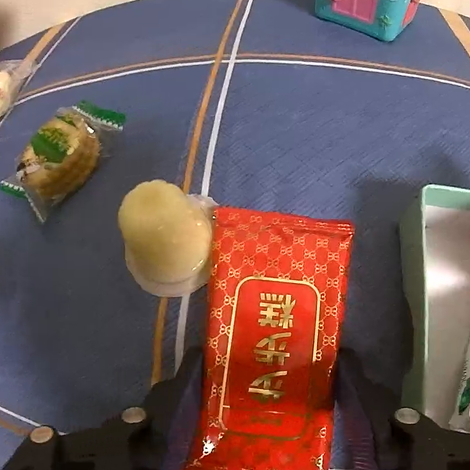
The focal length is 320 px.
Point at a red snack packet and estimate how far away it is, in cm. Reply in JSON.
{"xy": [279, 276], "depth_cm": 12.1}
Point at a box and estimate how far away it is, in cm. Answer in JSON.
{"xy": [463, 241], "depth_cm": 12.9}
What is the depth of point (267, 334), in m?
0.115
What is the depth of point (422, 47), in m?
0.187
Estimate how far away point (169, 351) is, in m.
0.125
